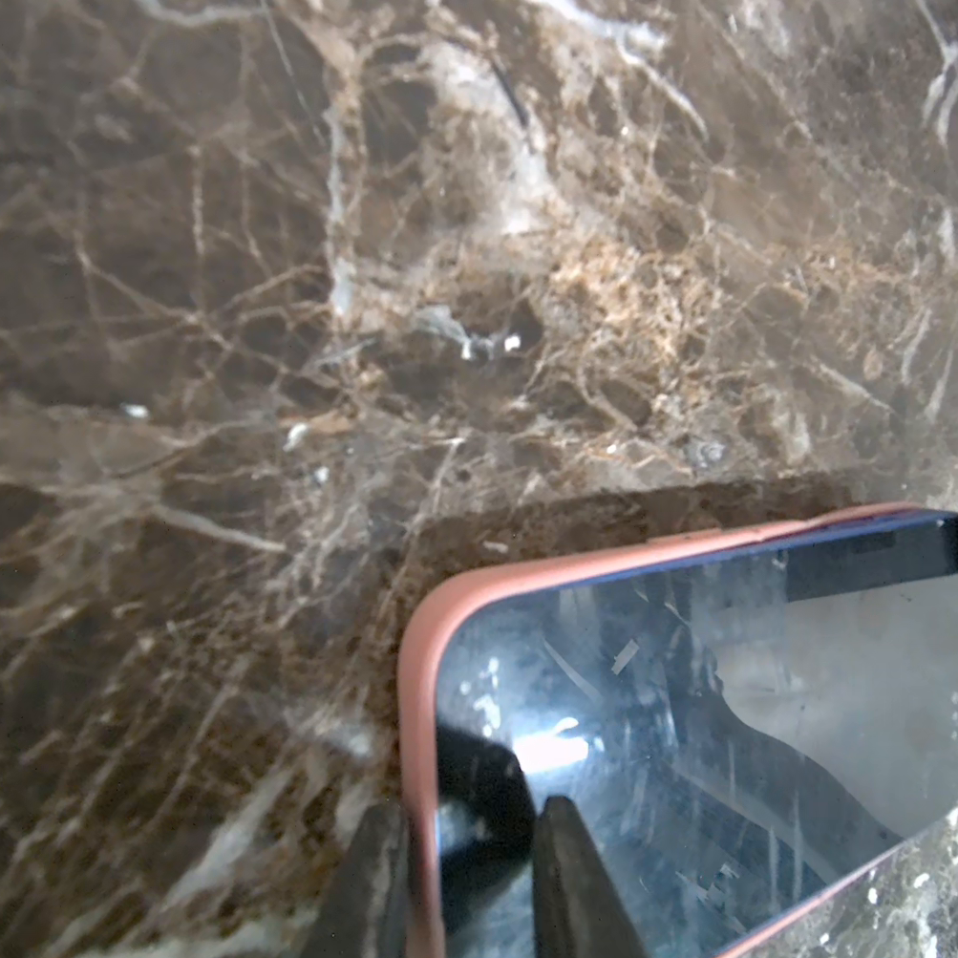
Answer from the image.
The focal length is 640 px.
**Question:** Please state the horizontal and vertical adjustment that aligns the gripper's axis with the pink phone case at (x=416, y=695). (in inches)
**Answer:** 0.2 to the left, 0.9 up

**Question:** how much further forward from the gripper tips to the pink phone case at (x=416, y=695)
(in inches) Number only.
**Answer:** 0.2

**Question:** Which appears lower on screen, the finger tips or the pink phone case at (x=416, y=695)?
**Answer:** The finger tips

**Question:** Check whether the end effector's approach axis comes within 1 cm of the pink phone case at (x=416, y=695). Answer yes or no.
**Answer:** No

